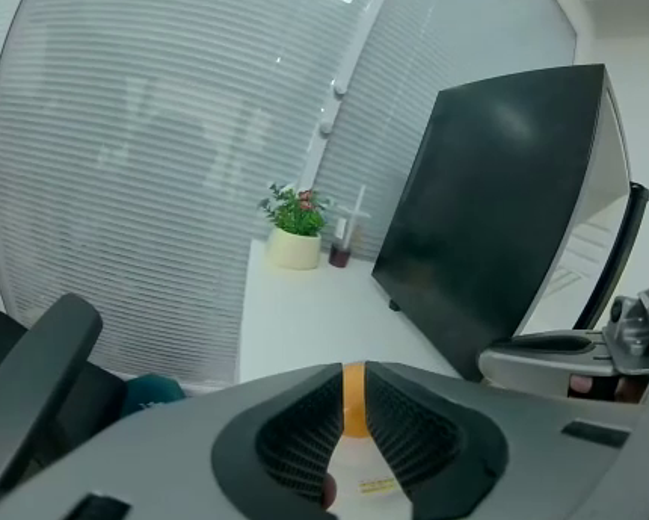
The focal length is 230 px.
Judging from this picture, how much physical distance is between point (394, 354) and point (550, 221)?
275mm

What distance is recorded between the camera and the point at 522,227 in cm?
21.2

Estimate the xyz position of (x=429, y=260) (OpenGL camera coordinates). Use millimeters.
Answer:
(178, -2, -361)

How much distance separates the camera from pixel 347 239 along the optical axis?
568 millimetres

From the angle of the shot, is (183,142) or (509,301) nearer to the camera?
(509,301)

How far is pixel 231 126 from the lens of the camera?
0.485 metres

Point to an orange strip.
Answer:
(353, 398)

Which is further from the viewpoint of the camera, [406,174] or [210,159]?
[406,174]

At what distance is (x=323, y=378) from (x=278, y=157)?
0.553 metres

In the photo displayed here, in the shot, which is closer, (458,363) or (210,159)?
(458,363)

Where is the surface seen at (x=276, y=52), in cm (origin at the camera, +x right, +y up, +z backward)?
(-13.0, 48.9, -42.6)

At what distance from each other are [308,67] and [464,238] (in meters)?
0.531

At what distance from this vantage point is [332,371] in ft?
0.332

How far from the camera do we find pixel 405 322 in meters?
0.416

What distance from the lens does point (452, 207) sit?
32.7 centimetres

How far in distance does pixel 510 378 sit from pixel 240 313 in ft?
2.312

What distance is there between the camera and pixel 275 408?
0.068m

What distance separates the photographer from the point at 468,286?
0.918ft
